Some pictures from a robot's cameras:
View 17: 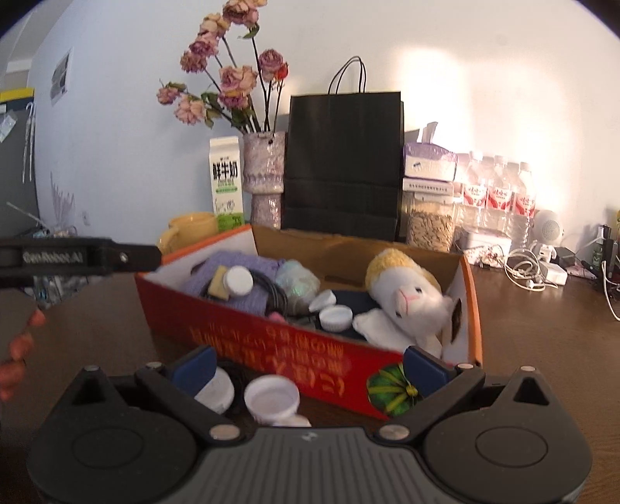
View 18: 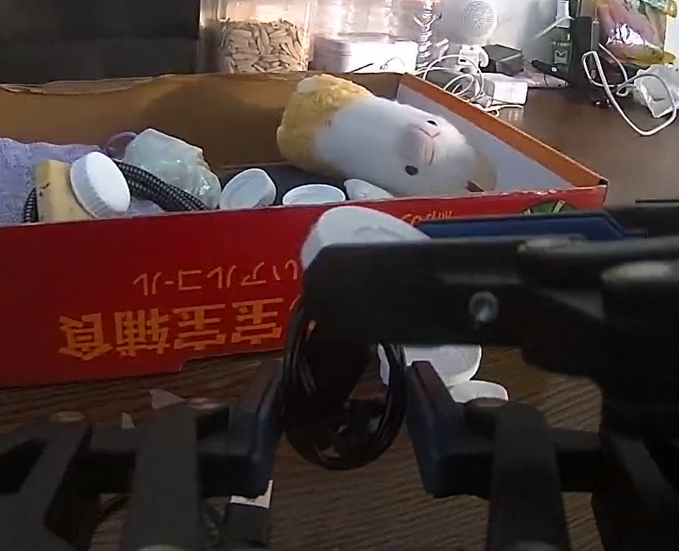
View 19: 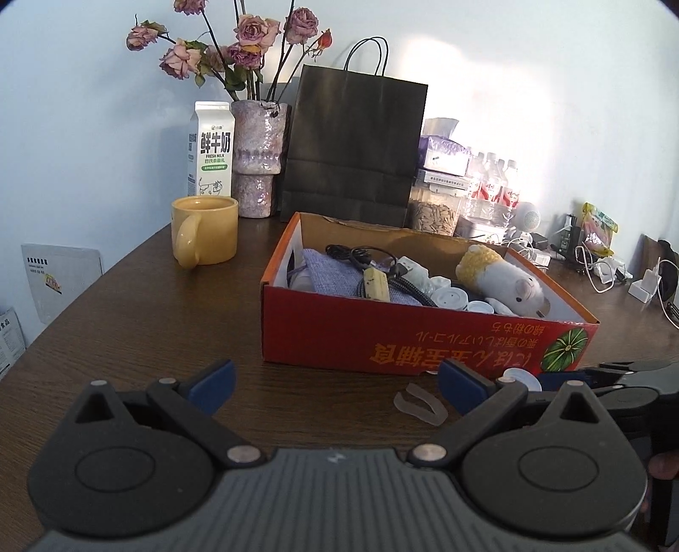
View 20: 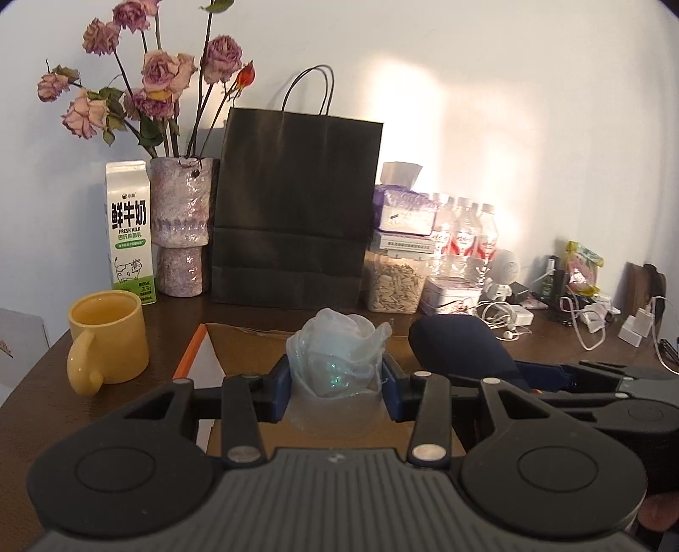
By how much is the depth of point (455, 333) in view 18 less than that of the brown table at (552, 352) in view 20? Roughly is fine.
375 mm.
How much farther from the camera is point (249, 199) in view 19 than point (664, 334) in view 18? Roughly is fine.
545 mm.
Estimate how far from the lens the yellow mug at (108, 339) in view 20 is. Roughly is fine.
256 mm.
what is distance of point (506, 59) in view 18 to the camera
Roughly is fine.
806 mm.
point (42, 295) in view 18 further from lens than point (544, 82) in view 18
No.
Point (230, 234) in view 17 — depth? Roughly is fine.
411 mm.
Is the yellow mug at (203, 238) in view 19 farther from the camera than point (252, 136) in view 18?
No.
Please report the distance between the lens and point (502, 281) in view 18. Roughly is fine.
95 mm.
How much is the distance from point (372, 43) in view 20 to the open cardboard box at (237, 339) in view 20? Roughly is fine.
583 mm.
